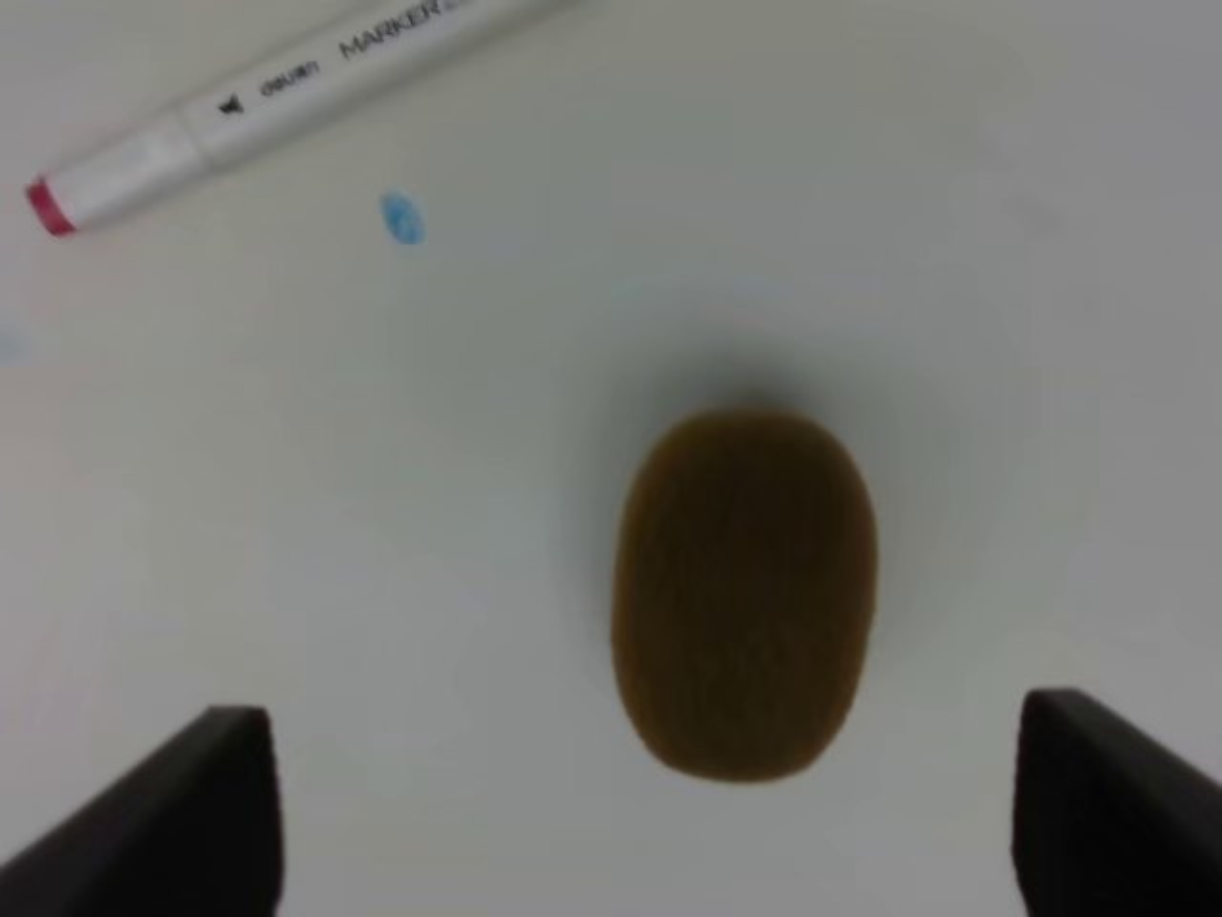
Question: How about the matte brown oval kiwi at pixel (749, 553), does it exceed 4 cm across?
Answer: yep

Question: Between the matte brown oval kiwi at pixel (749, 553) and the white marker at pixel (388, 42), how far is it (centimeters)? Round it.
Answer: about 13 cm

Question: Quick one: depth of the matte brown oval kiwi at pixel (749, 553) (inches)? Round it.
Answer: about 9 in

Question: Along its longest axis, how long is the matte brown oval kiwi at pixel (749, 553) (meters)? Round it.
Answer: about 0.08 m

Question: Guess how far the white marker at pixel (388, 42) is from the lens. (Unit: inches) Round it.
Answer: about 9 in

